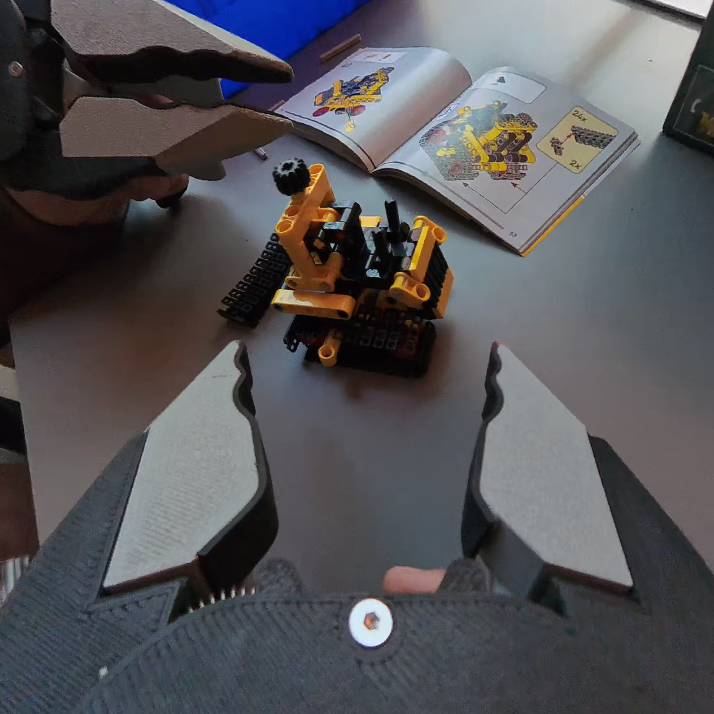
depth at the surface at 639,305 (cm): 16.0
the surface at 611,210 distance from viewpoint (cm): 18.6
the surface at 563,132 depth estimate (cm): 20.7
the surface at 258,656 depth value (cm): 4.5
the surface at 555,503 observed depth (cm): 6.8
